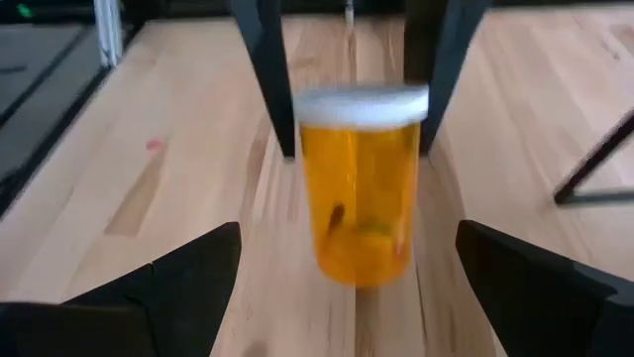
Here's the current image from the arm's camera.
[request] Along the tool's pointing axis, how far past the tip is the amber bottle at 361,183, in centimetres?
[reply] 1.8 cm
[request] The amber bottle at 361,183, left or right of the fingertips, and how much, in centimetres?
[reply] 0.4 cm to the right
